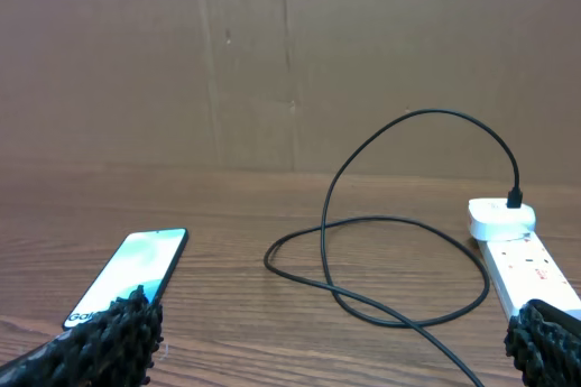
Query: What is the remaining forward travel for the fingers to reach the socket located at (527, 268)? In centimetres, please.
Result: approximately 22.3 centimetres
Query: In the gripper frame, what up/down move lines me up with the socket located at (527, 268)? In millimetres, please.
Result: 156 millimetres down
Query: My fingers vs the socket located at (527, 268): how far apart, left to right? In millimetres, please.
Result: 182 millimetres to the right
